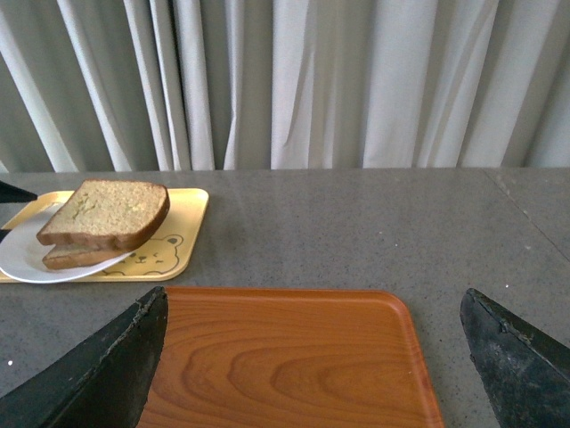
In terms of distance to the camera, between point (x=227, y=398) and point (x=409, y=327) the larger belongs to point (x=409, y=327).
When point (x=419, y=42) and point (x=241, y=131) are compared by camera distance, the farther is point (x=241, y=131).
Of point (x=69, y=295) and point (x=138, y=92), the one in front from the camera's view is point (x=69, y=295).
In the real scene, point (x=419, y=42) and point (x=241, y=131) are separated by 33.8 centimetres, point to point.
